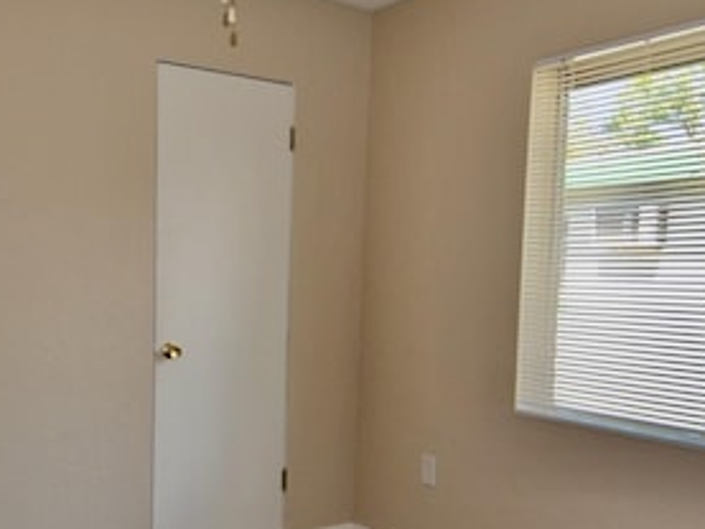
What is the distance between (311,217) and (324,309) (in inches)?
16.7

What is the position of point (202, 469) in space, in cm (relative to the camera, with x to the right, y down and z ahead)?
(-64, 88, 348)

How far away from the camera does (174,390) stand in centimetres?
341

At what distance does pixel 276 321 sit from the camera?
12.2 ft

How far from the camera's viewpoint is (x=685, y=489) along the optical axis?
2.63 m

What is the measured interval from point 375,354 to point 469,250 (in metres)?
0.75

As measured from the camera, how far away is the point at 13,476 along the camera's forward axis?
3002 mm

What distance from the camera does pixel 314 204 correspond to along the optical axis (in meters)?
3.85

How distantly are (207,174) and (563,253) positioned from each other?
1.46m

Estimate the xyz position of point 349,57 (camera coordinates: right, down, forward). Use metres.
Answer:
(-0.02, -0.93, 3.97)

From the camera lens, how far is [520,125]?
129 inches

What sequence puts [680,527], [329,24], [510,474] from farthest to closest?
[329,24] → [510,474] → [680,527]

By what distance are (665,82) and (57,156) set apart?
6.87 ft

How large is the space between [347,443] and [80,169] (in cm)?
177

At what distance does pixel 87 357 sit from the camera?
10.4ft

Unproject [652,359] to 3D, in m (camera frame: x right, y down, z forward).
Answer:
(0.92, 0.30, 2.65)

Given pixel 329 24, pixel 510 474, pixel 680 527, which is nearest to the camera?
pixel 680 527

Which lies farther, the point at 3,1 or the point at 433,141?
the point at 433,141

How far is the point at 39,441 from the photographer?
3062 mm

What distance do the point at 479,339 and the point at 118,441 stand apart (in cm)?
150

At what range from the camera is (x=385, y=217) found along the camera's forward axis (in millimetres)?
3905

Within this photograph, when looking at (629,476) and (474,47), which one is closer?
(629,476)
